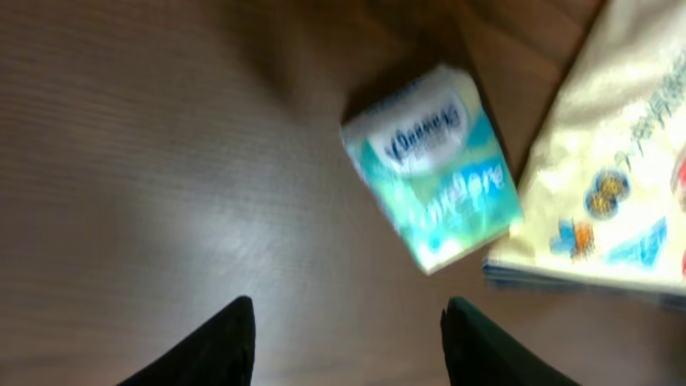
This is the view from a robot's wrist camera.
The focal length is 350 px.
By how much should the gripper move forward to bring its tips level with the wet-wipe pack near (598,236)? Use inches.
2.4 in
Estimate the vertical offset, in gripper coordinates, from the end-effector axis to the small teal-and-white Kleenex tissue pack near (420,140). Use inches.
up by 1.4 in
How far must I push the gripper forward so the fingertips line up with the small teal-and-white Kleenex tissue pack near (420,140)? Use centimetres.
4.9 cm
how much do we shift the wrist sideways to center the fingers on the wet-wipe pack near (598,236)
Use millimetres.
right by 116 mm
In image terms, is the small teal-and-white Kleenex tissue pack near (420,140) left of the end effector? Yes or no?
no
